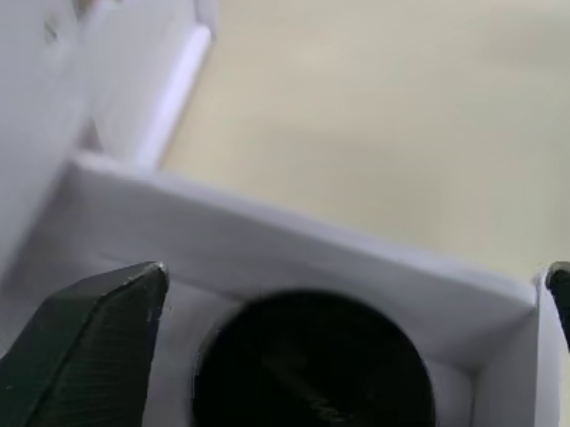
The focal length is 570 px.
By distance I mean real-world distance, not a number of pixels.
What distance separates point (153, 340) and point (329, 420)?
0.124 feet

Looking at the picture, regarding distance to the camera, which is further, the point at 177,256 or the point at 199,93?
the point at 199,93

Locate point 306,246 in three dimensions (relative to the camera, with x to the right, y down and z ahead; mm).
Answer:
(5, 8, 132)

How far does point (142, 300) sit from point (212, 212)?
0.046 metres

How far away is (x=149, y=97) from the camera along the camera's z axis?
203 mm

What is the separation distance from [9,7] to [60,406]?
0.075 meters

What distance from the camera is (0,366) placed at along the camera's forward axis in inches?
2.50

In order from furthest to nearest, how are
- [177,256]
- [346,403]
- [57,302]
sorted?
[177,256], [346,403], [57,302]

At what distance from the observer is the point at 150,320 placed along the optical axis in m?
0.093

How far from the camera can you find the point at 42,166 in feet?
0.384

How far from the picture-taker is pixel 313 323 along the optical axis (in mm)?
115

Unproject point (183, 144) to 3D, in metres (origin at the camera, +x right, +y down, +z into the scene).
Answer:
(-0.043, -0.030, 0.245)

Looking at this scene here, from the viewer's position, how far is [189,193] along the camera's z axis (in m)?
0.132

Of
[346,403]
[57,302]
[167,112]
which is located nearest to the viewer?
[57,302]

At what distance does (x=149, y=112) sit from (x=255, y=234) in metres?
0.091

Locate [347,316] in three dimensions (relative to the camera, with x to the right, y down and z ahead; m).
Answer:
(0.013, 0.021, 0.116)

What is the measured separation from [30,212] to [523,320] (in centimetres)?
11.1

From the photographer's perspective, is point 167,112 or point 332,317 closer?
point 332,317

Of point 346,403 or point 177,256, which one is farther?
point 177,256

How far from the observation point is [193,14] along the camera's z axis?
23.6 centimetres

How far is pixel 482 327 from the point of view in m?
0.134

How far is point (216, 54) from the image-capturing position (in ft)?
0.921
